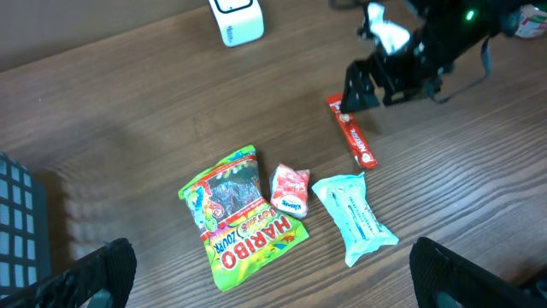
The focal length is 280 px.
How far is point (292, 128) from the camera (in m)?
0.488
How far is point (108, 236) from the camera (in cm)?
41.6
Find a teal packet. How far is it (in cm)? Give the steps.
Pixel: (340, 189)
Edge pixels: (335, 176), (372, 251)
Size in pixels = sqrt((372 - 335)^2 + (251 - 176)^2) = 84 px
True size ≈ 11.6 cm
Depth = focal length * true size / size in pixels = 280 * 11.6 / 84 = 38.7 cm
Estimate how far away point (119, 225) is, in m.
0.423
